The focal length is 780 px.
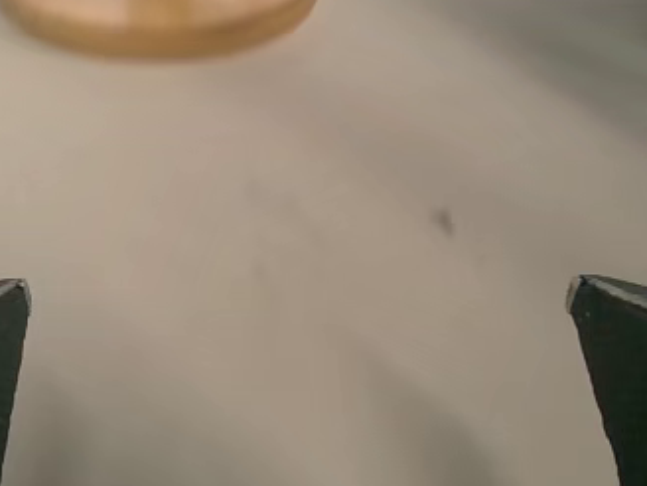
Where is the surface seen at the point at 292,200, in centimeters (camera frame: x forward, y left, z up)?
(20.6, 0.8, 1.1)

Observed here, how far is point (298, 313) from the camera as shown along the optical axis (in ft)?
0.575

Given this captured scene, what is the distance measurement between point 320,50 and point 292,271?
0.116 m

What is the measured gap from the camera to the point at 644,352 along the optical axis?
8.9cm

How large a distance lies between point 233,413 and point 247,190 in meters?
0.074

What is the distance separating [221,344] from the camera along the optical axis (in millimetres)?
165

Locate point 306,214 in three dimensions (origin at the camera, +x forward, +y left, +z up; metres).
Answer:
(0.202, 0.005, 0.007)

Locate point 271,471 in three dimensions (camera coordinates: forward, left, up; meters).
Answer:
(0.143, 0.010, -0.042)

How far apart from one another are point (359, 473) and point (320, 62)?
0.162 meters

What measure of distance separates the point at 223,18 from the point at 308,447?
168 millimetres

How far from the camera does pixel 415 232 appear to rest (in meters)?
0.201

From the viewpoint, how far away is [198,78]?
0.255 meters

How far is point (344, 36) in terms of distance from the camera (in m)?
0.283

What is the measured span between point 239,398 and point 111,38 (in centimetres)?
15.4

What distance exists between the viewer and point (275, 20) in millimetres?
276

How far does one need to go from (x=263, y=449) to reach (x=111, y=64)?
16.1 cm

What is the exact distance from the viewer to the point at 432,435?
0.153 metres

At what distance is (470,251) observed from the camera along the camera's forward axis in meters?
0.197
